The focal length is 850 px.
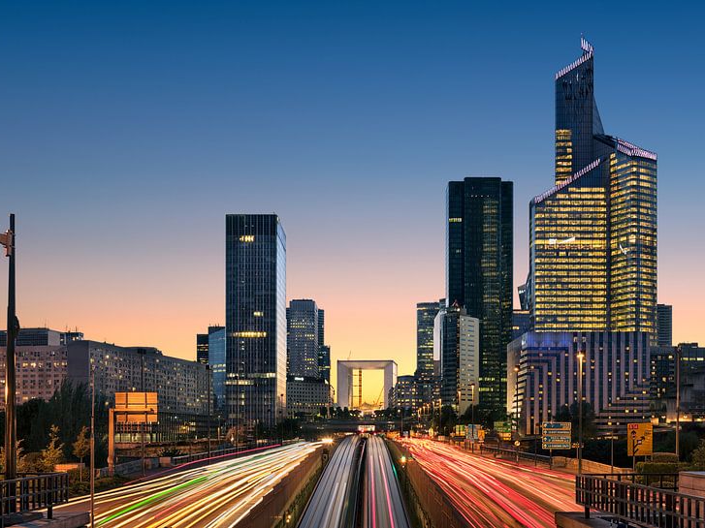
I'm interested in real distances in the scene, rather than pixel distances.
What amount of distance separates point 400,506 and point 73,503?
27859mm

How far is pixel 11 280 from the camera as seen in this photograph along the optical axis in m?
26.9

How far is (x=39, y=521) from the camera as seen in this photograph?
82.9ft

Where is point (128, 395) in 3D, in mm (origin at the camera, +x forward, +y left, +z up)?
(79281, 21000, -12364)

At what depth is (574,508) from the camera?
162 ft

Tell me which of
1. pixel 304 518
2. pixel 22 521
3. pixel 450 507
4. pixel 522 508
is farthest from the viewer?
pixel 304 518

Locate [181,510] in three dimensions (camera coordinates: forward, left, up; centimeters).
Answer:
(5258, 1060, -1530)

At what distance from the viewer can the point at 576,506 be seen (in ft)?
164

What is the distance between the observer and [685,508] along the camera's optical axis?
22.4 meters

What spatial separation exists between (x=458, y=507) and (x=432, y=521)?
8.41ft

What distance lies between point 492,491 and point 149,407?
32.8 metres

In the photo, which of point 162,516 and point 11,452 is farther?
point 162,516

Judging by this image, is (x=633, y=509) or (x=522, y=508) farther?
(x=522, y=508)

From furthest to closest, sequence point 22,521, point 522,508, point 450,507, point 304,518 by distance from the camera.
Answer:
point 304,518
point 522,508
point 450,507
point 22,521

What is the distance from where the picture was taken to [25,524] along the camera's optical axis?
24621mm

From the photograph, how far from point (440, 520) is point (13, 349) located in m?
28.5

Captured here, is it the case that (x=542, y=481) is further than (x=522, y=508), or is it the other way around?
(x=542, y=481)

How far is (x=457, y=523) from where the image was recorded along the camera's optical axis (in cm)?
3963

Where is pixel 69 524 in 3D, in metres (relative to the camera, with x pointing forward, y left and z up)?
(26.33, 8.83, -8.13)

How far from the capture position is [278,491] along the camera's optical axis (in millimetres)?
54783

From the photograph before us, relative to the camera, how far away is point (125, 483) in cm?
7398

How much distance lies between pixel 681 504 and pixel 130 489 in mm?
54966

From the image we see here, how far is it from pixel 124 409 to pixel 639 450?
46217mm
